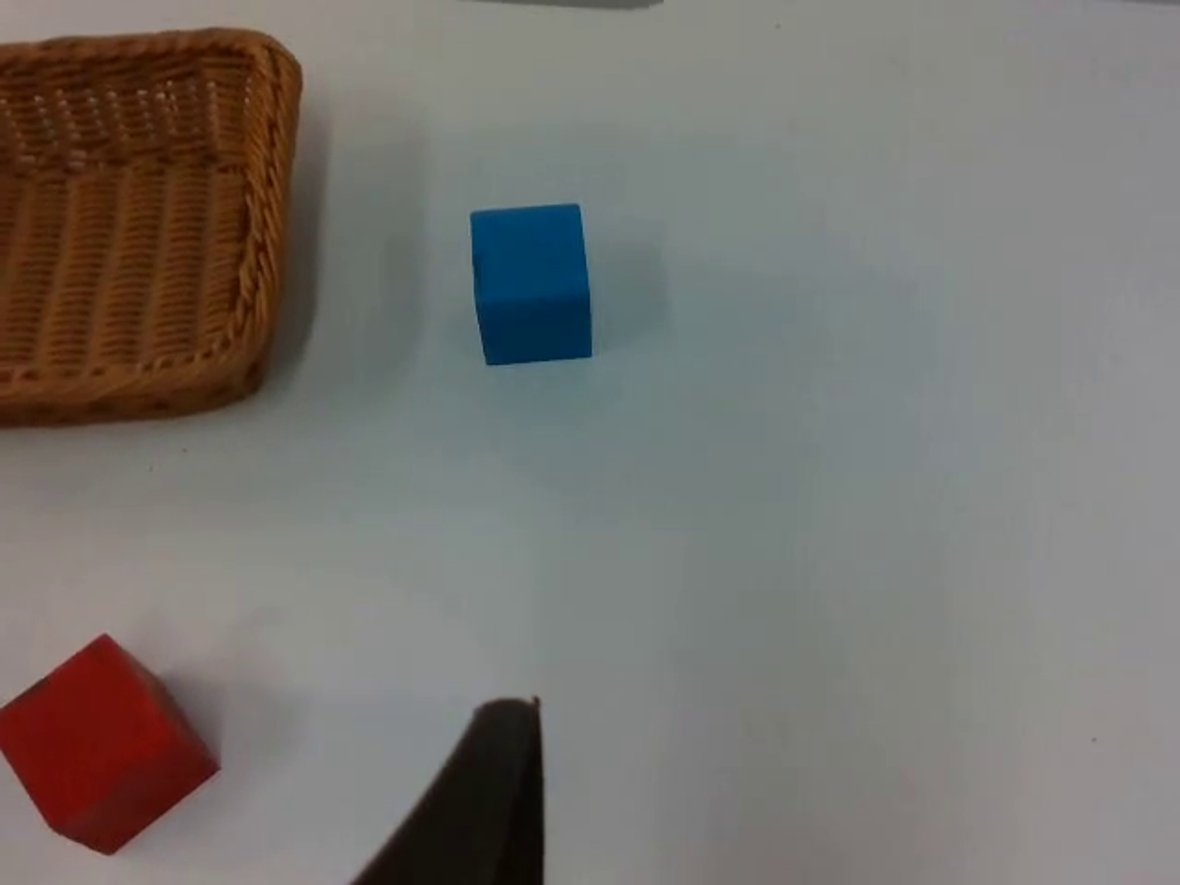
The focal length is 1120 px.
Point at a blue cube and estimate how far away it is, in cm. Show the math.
Position in the image: (526, 249)
Edge pixels: (525, 209), (537, 360)
Apparent span = √((537 − 525)² + (360 − 209)²) = 151 px
Actual span ≈ 6.6 cm
Depth = focal length × actual span / apparent span = 1120 × 6.6 / 151 = 49.0 cm
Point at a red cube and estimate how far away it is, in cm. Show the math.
Position in the image: (104, 751)
Edge pixels: (48, 676), (152, 819)
Apparent span = √((152 − 48)² + (819 − 676)²) = 177 px
Actual span ≈ 6.4 cm
Depth = focal length × actual span / apparent span = 1120 × 6.4 / 177 = 40.5 cm
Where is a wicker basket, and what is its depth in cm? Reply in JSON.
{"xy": [150, 146], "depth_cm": 55.5}
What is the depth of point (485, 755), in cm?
10.2
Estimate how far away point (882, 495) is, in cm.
47.2
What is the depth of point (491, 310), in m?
0.47
